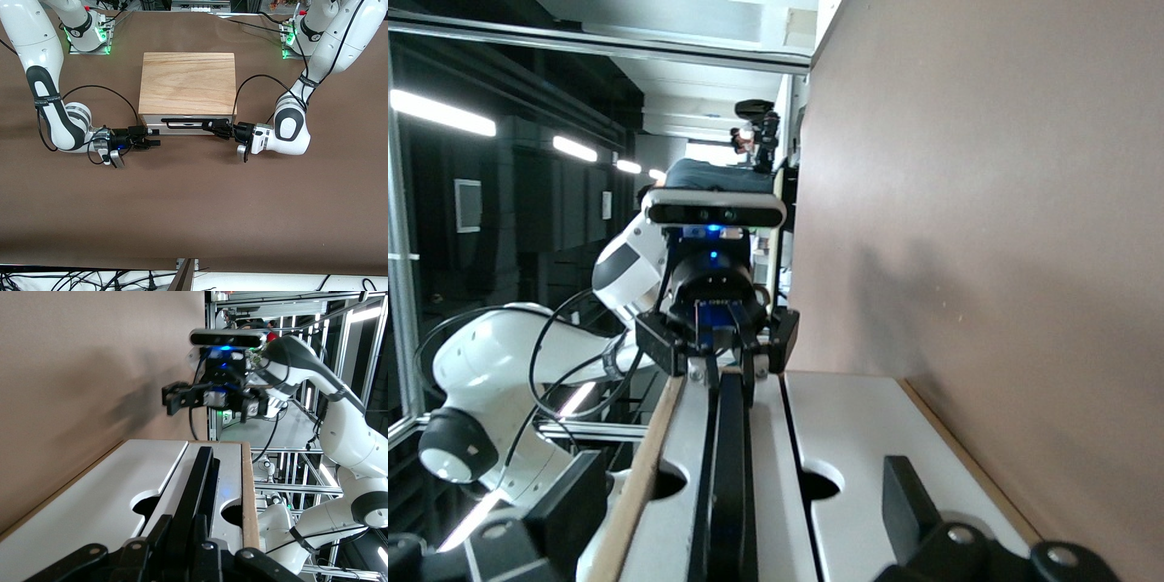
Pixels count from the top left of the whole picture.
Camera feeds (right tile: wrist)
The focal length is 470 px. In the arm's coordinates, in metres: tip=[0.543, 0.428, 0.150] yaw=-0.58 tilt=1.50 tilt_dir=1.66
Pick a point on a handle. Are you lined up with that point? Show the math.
Handle: at (734, 473)
Going straight down, the gripper lands at: (1138, 475)
Gap right in the picture ≈ -0.033 m
Gap up in the picture ≈ 0.011 m
Picture right, in the arm's axes = (cos(yaw), sin(yaw)) = (cos(-0.58), sin(-0.58)) = (0.836, -0.548)
Picture up, in the arm's axes = (-sin(yaw), cos(yaw)) = (0.548, 0.836)
Move = gap right * picture right + gap up * picture up = -0.033 * (0.836, -0.548) + 0.011 * (0.548, 0.836) = (-0.022, 0.027) m
Goal = tip + move = (0.543, 0.428) + (-0.022, 0.027) = (0.521, 0.455) m
Distance to move = sqrt((-0.022)^2 + 0.027^2) = 0.035 m
Lined up (within 0.02 m)? 0.035 >= 0.02, so no
